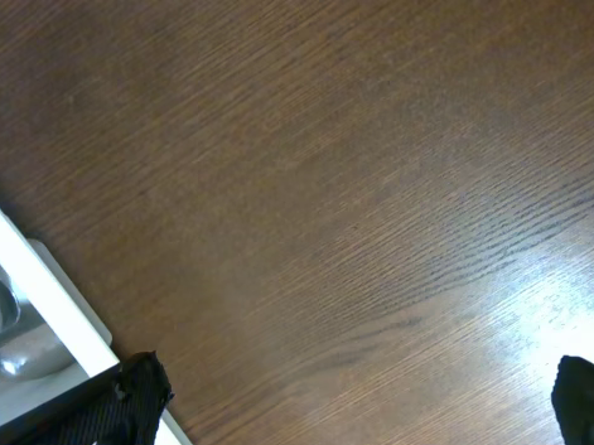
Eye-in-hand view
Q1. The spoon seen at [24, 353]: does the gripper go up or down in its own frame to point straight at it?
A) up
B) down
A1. B

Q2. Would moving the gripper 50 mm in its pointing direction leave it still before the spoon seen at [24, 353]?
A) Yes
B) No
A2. A

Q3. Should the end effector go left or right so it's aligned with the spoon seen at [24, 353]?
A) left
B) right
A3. A

